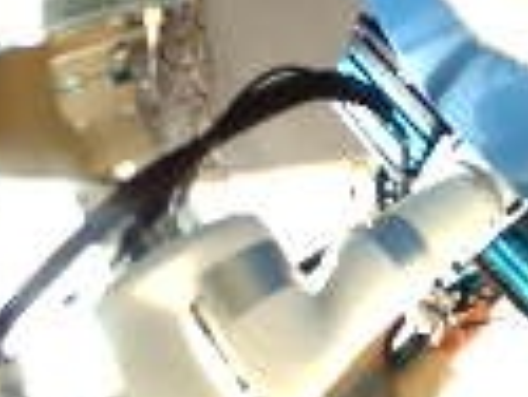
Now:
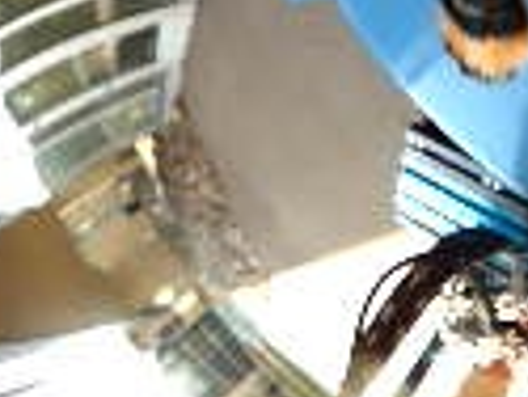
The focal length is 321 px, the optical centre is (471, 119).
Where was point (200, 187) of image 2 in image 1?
[192, 71]
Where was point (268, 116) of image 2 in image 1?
[274, 18]
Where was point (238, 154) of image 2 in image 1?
[236, 48]
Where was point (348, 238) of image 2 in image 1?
[309, 154]
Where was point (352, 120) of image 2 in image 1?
[346, 42]
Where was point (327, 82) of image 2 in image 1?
[335, 0]
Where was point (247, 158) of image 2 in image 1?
[242, 54]
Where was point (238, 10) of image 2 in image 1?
out of view
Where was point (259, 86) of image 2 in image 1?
out of view
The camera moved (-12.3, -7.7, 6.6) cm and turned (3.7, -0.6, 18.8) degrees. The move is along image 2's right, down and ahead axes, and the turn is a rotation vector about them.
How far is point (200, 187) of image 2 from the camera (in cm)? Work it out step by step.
In image 1: (192, 71)
Lens distortion: too large to triangulate
Estimated depth ≈ 344.7 cm
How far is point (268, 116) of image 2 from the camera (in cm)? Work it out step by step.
In image 1: (274, 18)
Lens distortion: too large to triangulate
Estimated depth ≈ 198.5 cm
